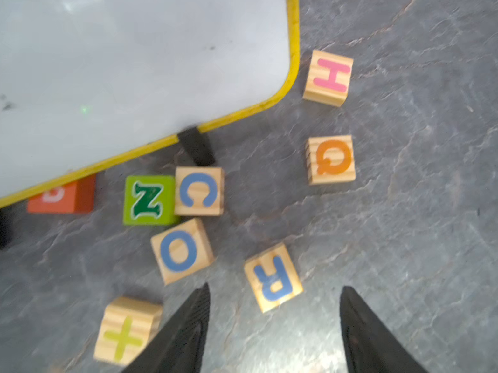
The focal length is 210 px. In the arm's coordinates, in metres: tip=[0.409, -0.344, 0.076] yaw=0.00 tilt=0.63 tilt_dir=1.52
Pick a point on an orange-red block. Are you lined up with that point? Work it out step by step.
Orange-red block: at (63, 199)
Spot straight below the gripper: (265, 275)
Offset right in the picture ≈ -0.130 m
Offset up in the picture ≈ 0.045 m
Picture right, in the arm's axes = (cos(yaw), sin(yaw)) = (cos(0.00), sin(0.00)) = (1.000, 0.000)
Picture up, in the arm's axes = (-sin(yaw), cos(yaw)) = (0.000, 1.000)
Move = offset right × picture right + offset up × picture up = -0.130 × (1.000, 0.000) + 0.045 × (0.000, 1.000) = (-0.130, 0.045) m
Goal = tip + move = (0.409, -0.344) + (-0.130, 0.045) = (0.279, -0.299) m
Length of the move = √((-0.130)² + 0.045²) = 0.138 m
Lined up (within 0.02 m)? 0.138 ≥ 0.02, so no
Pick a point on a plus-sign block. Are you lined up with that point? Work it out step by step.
Plus-sign block: at (128, 329)
Spot straight below the gripper: (265, 275)
Offset right in the picture ≈ -0.084 m
Offset up in the picture ≈ -0.029 m
Picture right, in the arm's axes = (cos(yaw), sin(yaw)) = (cos(0.00), sin(0.00)) = (1.000, 0.000)
Picture up, in the arm's axes = (-sin(yaw), cos(yaw)) = (0.000, 1.000)
Move = offset right × picture right + offset up × picture up = -0.084 × (1.000, 0.000) + (-0.029) × (0.000, 1.000) = (-0.084, -0.029) m
Goal = tip + move = (0.409, -0.344) + (-0.084, -0.029) = (0.325, -0.373) m
Length of the move = √((-0.084)² + (-0.029)²) = 0.089 m
Lined up (within 0.02 m)? 0.089 ≥ 0.02, so no
